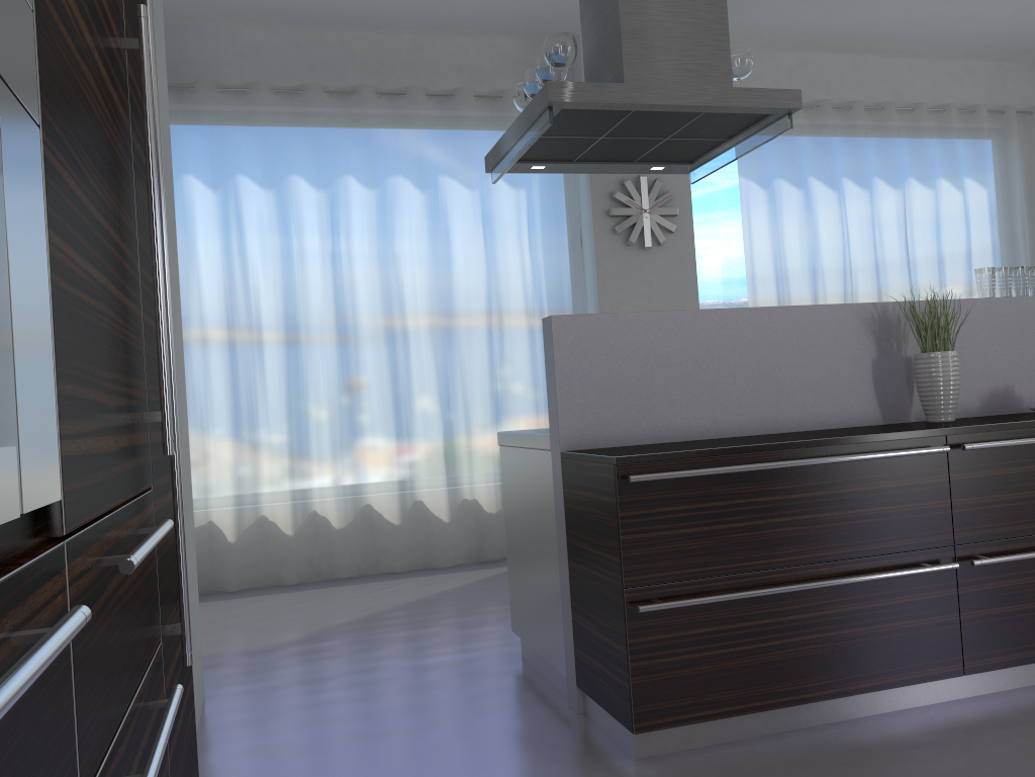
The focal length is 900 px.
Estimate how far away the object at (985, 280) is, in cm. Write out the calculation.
Edge pixels: (985, 267), (985, 297)
Actual size ≈ 11.8 cm
Size in pixels = 297 - 267 = 30 px
Depth = focal length · actual size / size in pixels = 900 · 11.8 / 30 = 354.0 cm
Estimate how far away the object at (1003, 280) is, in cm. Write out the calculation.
Edge pixels: (1003, 266), (1003, 297)
Actual size ≈ 11.8 cm
Size in pixels = 297 - 266 = 31 px
Depth = focal length · actual size / size in pixels = 900 · 11.8 / 31 = 342.6 cm
